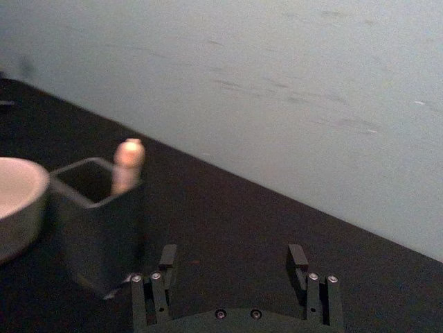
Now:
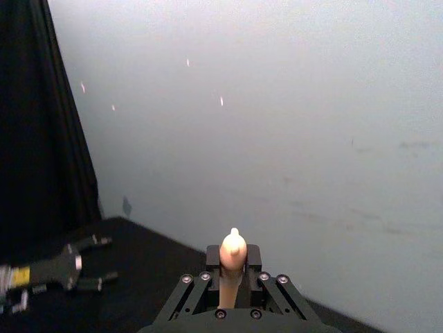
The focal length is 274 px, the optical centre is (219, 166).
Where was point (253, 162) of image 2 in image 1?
[181, 20]
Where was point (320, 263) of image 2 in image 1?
[227, 131]
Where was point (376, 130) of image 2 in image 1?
out of view
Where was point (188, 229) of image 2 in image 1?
[101, 97]
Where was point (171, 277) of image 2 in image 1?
[77, 136]
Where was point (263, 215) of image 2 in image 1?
[182, 81]
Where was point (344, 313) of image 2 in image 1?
[238, 176]
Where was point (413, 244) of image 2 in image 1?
[306, 112]
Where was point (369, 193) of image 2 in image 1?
[283, 61]
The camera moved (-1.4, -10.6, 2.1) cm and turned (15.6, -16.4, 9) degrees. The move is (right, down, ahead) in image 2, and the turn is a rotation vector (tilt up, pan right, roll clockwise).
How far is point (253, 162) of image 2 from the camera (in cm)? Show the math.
Match in image 1: (181, 20)
Lens distortion: small
Corrected for the turn = (181, 20) rotated by (-15.6, 16.4, -9) degrees = (245, 107)
Shift in y = 107 - 162 = -55 px
Pixels from centre = 107 - 166 = -59 px
Depth = (focal length * move down - pixels from centre * move ahead) / shift = (274 * (-10.6) - (-59) * 2.1) / (-55) = (-2904.4 - (-123.9)) / (-55) = -2780.5 / (-55) = 50.6 cm
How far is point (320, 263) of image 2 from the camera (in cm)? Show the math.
Match in image 1: (227, 131)
Lens distortion: small
Corrected for the turn = (227, 131) rotated by (-15.6, 16.4, -9) degrees = (309, 199)
Shift in y = 199 - 263 = -64 px
Pixels from centre = 199 - 166 = 33 px
Depth = (focal length * move down - pixels from centre * move ahead) / shift = (274 * (-10.6) - 33 * 2.1) / (-64) = (-2904.4 - 69.3) / (-64) = -2973.7 / (-64) = 46.5 cm
